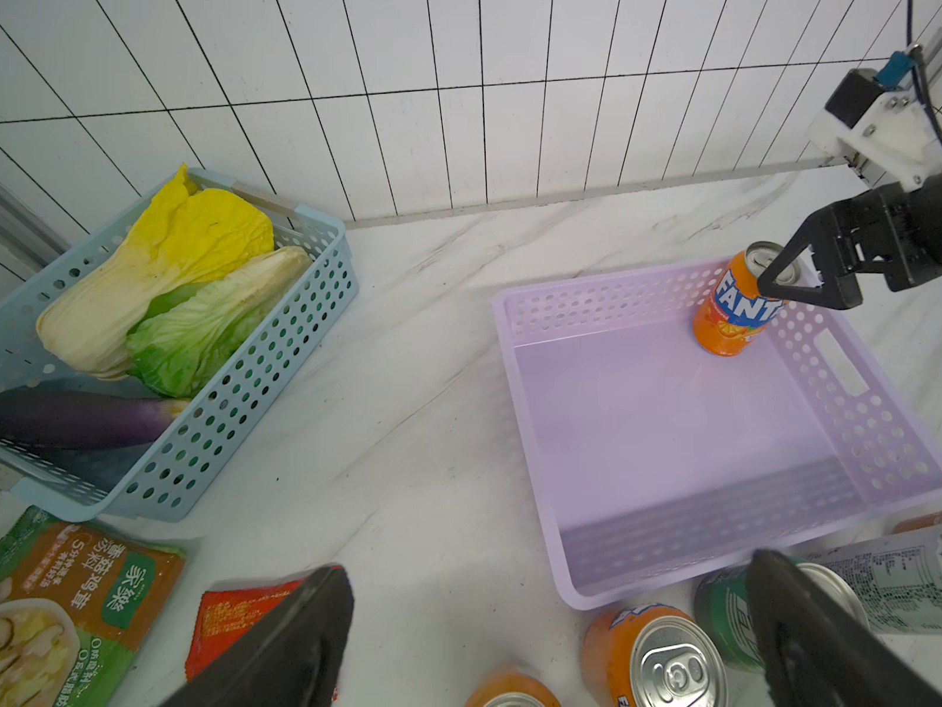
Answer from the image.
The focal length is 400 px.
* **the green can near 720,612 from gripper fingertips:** 10.3 inches
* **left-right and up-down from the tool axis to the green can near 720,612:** 5.4 inches right; 7.6 inches down
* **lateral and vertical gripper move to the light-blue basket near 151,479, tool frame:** 10.8 inches left; 4.7 inches down
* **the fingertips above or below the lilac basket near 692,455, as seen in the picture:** below
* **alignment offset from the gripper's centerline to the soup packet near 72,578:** 13.3 inches left; 7.3 inches down
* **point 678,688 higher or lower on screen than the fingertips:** lower
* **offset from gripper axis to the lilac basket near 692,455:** 6.5 inches right; 6.7 inches down
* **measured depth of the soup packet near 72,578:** 11.6 inches
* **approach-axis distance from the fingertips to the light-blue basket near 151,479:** 6.2 inches
